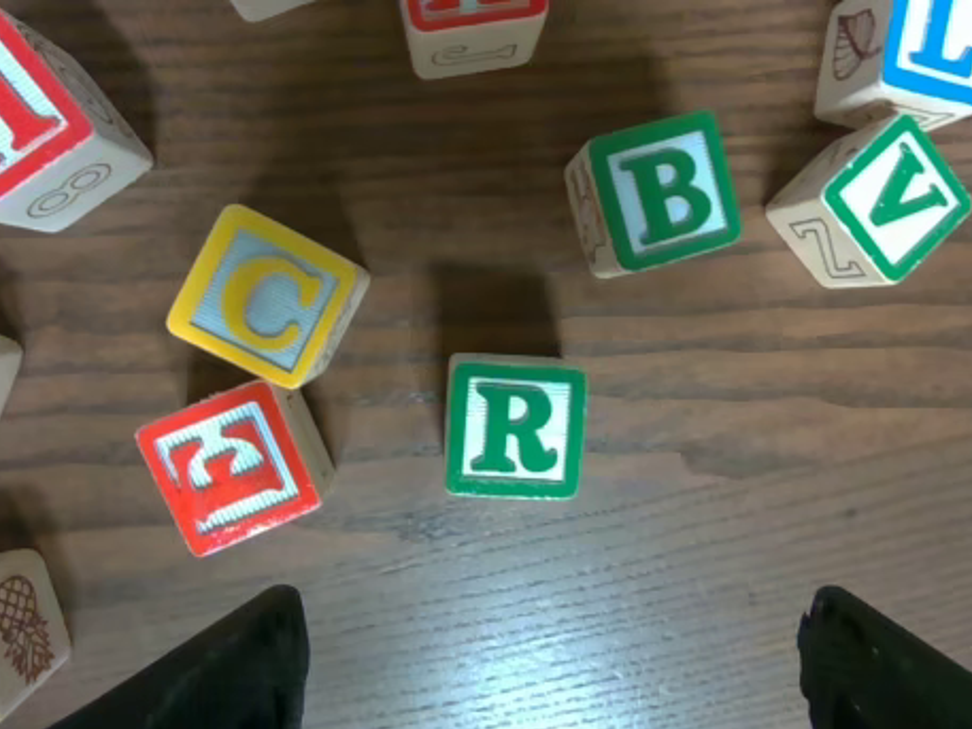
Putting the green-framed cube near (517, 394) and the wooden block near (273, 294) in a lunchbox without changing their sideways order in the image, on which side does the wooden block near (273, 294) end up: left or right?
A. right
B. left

B. left

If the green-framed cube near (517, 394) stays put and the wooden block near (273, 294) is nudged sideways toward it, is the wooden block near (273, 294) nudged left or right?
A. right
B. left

A. right

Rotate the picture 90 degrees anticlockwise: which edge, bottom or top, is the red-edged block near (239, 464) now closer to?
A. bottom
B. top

A. bottom

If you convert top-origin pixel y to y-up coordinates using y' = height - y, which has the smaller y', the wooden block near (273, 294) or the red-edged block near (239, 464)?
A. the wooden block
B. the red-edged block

B. the red-edged block

